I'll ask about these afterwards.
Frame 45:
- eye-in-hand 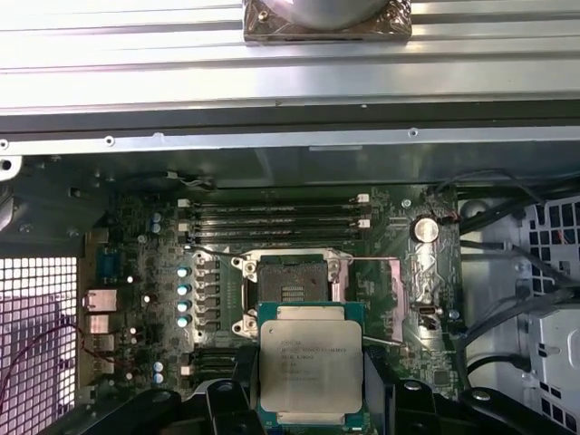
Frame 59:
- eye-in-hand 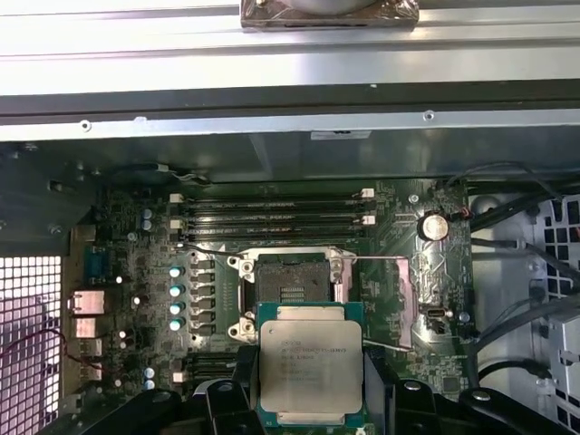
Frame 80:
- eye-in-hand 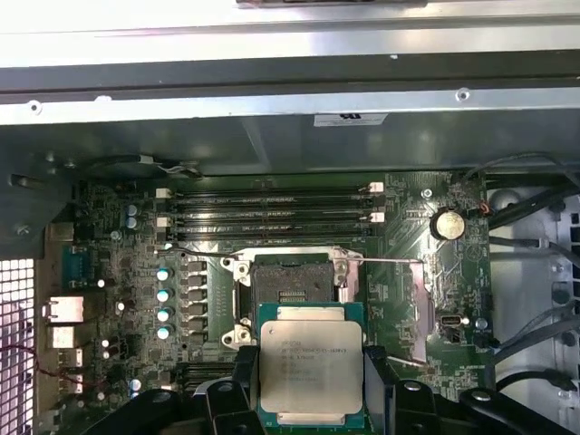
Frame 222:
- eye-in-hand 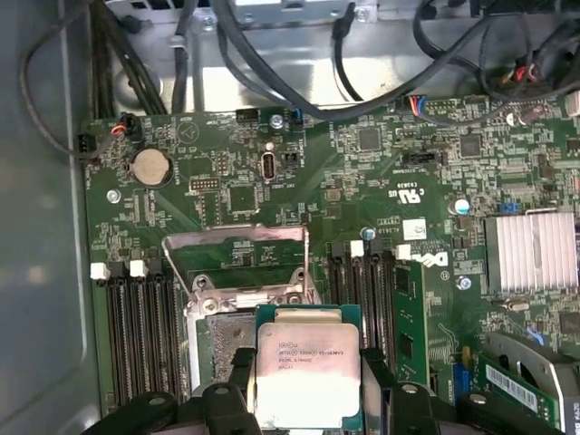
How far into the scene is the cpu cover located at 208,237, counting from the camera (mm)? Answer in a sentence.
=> It's about 202 mm away.
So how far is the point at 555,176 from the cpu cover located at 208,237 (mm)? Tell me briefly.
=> Roughly 202 mm in a straight line.
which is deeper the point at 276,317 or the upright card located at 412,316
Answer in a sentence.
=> The upright card located at 412,316 is deeper.
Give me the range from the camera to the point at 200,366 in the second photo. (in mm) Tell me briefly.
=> About 279 mm from the camera.
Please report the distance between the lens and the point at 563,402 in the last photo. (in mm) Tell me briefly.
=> Maybe 136 mm.
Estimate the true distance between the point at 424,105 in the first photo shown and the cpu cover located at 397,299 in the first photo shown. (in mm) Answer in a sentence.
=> It's about 186 mm.
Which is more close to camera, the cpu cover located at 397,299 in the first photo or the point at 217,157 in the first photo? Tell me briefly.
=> Going with the point at 217,157 in the first photo.
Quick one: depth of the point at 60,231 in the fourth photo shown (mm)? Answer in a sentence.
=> It's roughly 181 mm from the lens.
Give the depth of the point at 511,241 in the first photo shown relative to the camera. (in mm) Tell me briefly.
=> About 316 mm from the camera.
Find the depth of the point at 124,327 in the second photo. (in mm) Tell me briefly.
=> About 284 mm.
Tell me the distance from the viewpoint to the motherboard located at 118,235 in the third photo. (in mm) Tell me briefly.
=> 262 mm from the camera.
